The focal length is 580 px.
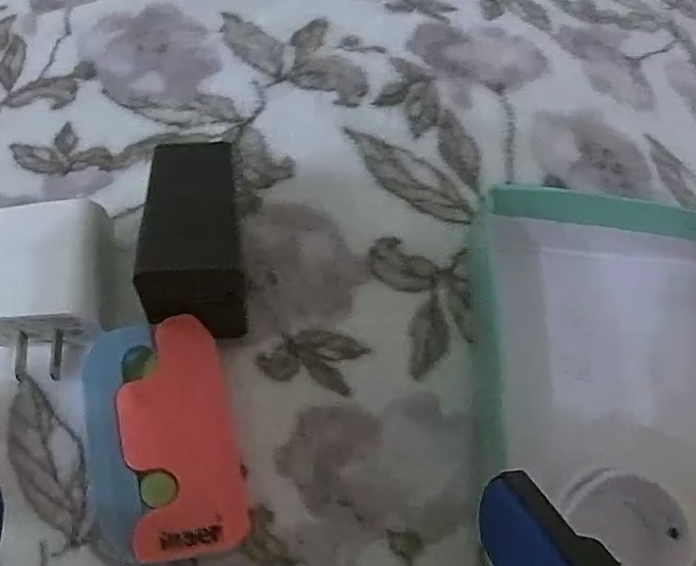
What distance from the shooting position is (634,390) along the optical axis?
0.608ft

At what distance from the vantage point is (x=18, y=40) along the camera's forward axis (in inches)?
9.27

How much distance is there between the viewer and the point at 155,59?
0.767 ft

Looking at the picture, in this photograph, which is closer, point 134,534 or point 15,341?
point 134,534

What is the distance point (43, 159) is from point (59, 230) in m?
0.062

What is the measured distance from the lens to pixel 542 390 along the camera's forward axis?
0.595 ft

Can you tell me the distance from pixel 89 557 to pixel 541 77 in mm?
267

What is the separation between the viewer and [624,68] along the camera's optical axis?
0.270 meters

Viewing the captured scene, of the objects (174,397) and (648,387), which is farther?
(648,387)

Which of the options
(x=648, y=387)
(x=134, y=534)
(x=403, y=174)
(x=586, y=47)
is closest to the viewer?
(x=134, y=534)

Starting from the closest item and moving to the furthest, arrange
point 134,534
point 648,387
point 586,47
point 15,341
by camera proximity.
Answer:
point 134,534
point 15,341
point 648,387
point 586,47

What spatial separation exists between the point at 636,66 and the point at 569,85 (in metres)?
0.059

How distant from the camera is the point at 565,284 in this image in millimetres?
200

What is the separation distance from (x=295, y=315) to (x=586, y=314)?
103mm

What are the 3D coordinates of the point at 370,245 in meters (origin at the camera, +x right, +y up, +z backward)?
(0.008, 0.013, -0.201)

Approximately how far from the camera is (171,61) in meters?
0.234

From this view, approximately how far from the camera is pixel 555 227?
19.9 centimetres

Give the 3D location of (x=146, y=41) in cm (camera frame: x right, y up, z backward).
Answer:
(-8.8, 11.2, -23.9)

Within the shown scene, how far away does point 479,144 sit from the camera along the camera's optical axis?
0.229 m

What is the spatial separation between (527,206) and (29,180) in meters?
0.183

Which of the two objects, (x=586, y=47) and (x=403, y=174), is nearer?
(x=403, y=174)

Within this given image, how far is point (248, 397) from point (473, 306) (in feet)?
0.260

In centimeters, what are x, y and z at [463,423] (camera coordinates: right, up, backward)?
(3.7, -4.3, -17.6)
